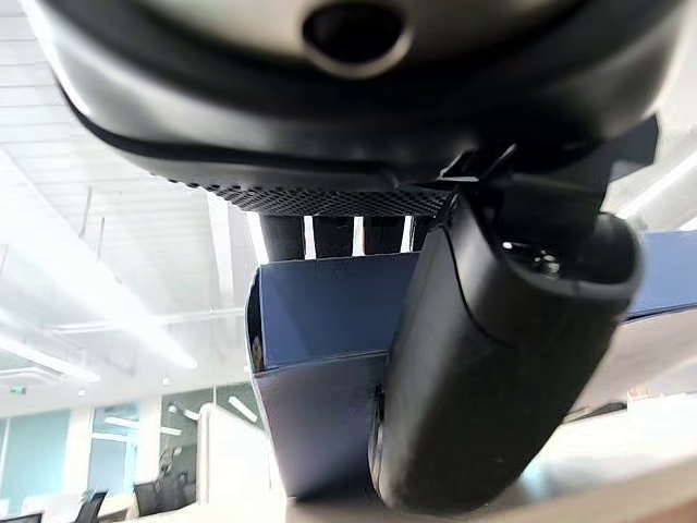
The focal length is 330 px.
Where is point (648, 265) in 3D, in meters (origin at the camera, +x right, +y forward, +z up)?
(0.111, 0.129, 0.004)

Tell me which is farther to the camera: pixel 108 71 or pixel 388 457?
pixel 388 457

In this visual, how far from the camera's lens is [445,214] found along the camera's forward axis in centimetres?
6.7

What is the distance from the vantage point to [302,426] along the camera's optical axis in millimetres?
112

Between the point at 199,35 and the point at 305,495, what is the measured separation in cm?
18.8

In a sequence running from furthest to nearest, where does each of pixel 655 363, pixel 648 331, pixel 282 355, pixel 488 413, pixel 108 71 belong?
1. pixel 655 363
2. pixel 648 331
3. pixel 282 355
4. pixel 488 413
5. pixel 108 71

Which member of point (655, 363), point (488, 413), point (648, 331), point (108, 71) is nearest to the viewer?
point (108, 71)

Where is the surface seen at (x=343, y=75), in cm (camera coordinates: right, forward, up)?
(-0.3, 4.7, 2.8)

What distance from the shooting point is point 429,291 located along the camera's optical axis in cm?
6.5

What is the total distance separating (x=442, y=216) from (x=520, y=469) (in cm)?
5.8

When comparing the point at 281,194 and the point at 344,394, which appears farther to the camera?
the point at 344,394

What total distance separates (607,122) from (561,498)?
19.2 centimetres

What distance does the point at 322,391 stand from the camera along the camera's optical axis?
0.316 feet

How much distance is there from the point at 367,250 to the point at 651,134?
8.9 cm

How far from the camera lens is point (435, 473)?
0.077m

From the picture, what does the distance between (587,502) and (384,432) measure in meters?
0.150

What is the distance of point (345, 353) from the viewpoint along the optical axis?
8.7cm

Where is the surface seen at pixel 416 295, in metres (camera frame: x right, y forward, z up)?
(0.011, 0.070, -0.005)

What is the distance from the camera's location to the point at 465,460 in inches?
2.86

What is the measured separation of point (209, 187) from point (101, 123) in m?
0.019

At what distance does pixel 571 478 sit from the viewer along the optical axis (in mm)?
186

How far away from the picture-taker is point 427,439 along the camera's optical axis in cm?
7.3
